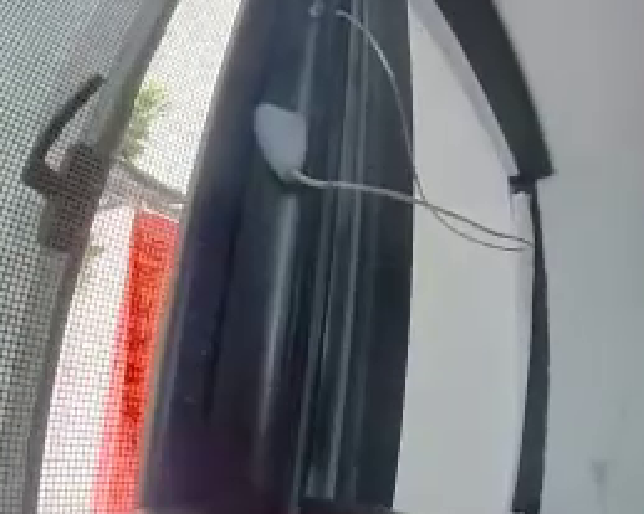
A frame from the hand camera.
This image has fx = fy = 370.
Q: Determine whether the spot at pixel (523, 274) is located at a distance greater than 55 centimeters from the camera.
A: Yes.
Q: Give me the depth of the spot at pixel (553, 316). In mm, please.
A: That's 818 millimeters.
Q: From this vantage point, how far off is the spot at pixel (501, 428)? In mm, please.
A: Depth: 687 millimeters.
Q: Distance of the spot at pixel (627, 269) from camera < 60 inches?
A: Yes.
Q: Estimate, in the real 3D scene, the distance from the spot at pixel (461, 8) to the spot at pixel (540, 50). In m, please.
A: Roughly 0.203 meters in a straight line.
